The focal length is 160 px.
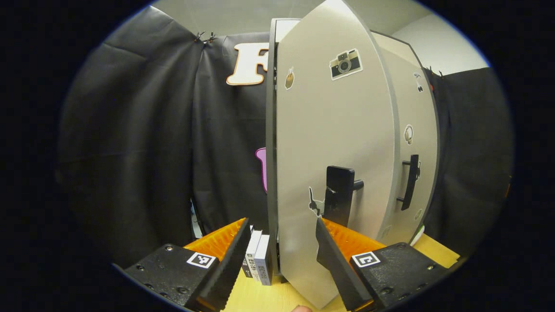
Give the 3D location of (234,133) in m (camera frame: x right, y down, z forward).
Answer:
(-0.198, -0.117, 0.692)

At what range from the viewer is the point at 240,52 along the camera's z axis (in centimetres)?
60.6

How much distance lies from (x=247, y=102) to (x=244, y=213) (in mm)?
626

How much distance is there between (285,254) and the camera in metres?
0.33

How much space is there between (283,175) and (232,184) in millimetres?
483

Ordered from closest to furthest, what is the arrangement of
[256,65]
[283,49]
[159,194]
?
1. [283,49]
2. [159,194]
3. [256,65]

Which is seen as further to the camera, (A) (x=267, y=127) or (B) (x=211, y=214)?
(B) (x=211, y=214)

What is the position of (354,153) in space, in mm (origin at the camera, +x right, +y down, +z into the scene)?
(79, -2, 146)

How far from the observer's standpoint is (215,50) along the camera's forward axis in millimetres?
615

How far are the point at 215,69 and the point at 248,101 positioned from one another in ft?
0.95

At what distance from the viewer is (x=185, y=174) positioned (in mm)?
592

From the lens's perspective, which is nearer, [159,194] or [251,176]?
[159,194]

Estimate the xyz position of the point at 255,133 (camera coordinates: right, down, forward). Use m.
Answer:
(-0.100, -0.116, 0.693)

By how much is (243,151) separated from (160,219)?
1.680ft

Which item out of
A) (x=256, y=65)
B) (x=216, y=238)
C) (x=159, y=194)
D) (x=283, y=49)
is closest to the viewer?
(x=216, y=238)

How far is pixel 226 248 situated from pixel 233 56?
2.822ft

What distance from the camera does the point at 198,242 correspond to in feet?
0.29

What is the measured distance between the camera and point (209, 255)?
0.08m

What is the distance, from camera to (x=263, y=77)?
63.1 centimetres

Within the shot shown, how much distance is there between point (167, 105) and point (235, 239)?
0.63m

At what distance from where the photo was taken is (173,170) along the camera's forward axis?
0.53 metres

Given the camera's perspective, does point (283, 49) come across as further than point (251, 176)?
No

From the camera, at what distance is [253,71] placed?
0.62m
